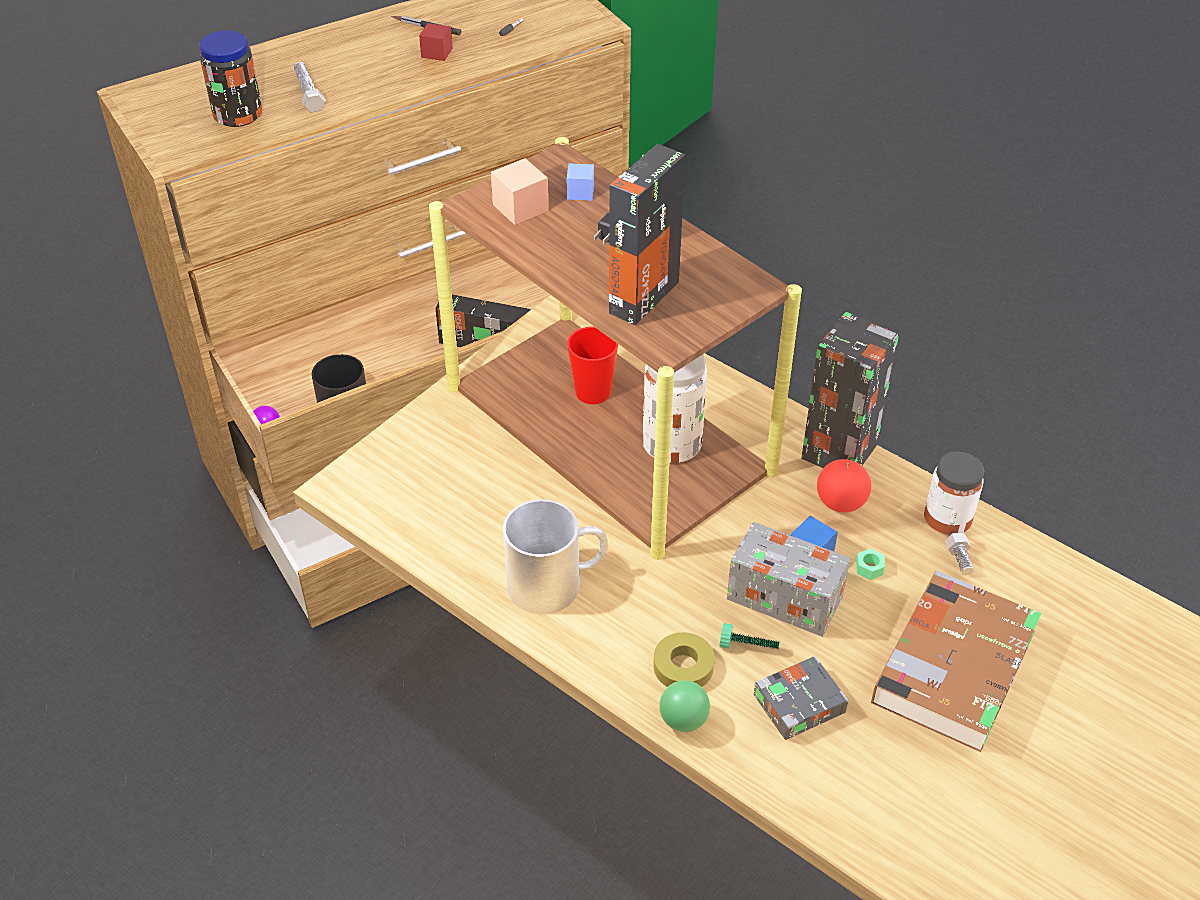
Query: what depth is pixel (21, 737) at
Result: 2.45 m
Query: Which sits further from the lens, pixel (75, 789) or the ball at (684, 706)?
Result: pixel (75, 789)
Query: Which is the far one, pixel (387, 130) or the bolt at (960, 551)?
Result: pixel (387, 130)
Query: Estimate how far from the lens the cube at (520, 191) is.
Result: 1.73 m
